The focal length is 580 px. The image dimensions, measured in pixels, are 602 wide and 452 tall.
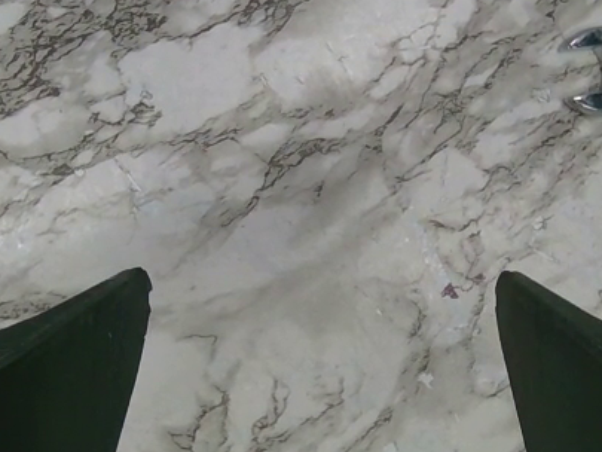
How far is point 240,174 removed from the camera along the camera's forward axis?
26.9cm

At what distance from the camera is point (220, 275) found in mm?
270

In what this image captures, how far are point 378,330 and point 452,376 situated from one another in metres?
0.048

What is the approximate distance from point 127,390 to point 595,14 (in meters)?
0.300

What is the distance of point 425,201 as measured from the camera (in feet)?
0.944

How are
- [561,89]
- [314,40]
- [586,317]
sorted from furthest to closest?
[561,89] > [314,40] > [586,317]

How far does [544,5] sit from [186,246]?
221 mm

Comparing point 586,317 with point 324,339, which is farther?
point 324,339

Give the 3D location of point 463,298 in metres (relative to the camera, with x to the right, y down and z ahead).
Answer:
(0.083, 0.037, 0.294)

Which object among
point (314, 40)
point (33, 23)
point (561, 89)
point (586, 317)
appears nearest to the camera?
point (586, 317)

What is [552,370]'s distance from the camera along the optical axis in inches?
4.21

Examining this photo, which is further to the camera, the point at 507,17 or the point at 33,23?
the point at 507,17

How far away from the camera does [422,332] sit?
0.291m

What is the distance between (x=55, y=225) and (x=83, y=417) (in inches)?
6.15

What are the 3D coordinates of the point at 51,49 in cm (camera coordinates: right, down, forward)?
(-10.5, -7.4, 25.1)

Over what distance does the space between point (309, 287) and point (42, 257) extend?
0.117 metres

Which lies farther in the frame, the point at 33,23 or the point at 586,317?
the point at 33,23

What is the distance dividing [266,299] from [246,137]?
7.5 centimetres

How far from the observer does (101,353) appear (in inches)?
4.92

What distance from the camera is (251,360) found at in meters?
0.275

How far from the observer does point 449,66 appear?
286 mm

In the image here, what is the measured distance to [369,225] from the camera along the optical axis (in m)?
0.283

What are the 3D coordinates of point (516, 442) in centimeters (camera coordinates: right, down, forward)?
(11.5, 11.6, 30.5)
